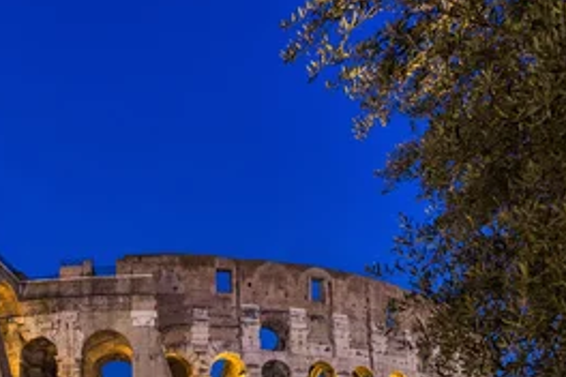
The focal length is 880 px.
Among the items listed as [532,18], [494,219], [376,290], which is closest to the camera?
[532,18]

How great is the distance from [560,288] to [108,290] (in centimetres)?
2869

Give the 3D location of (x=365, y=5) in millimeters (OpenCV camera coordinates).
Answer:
(849, -1928, 9530)

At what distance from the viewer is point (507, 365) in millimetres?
7693

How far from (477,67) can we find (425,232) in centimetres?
211

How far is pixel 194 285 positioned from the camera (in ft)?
121

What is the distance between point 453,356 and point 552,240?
8.77 feet

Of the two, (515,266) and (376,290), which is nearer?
(515,266)

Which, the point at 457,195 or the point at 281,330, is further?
the point at 281,330

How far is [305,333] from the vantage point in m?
38.3

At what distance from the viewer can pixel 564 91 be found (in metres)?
6.14

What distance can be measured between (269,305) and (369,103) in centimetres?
2858

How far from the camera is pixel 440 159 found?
817 centimetres

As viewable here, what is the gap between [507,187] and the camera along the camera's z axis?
7.78m

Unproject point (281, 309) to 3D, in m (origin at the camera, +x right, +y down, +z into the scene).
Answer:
(-0.08, 5.29, 38.28)

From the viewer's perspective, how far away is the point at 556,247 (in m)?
6.45

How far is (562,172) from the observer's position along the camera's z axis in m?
6.61

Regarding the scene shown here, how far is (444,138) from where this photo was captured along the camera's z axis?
7916mm

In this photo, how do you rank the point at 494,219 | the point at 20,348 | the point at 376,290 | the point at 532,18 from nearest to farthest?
1. the point at 532,18
2. the point at 494,219
3. the point at 20,348
4. the point at 376,290

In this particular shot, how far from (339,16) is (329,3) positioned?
0.18 m

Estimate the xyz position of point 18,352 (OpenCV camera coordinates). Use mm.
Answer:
(-10547, 6539, 33853)

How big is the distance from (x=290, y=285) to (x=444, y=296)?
30448 millimetres

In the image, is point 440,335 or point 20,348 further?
point 20,348
